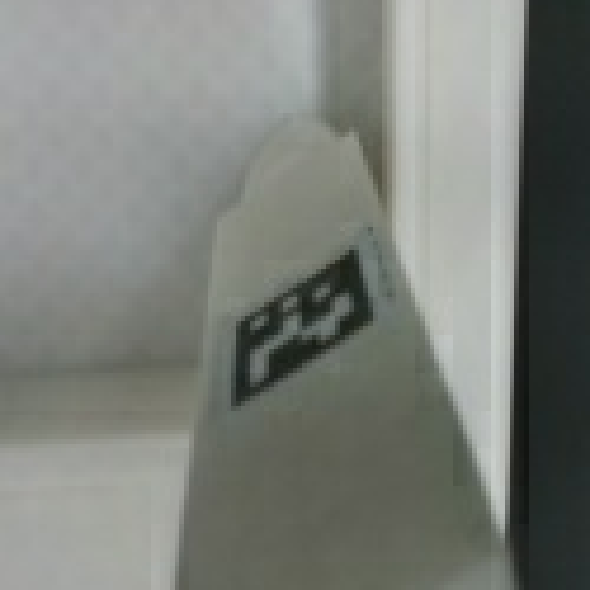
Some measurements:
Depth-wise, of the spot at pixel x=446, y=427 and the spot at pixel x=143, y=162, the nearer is the spot at pixel x=446, y=427.
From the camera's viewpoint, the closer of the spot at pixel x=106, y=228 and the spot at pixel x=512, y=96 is the spot at pixel x=512, y=96.
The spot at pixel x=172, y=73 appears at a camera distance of 18.1 centimetres.
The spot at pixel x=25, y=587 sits 17.1 centimetres from the camera.
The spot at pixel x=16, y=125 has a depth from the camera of 18.3 centimetres.
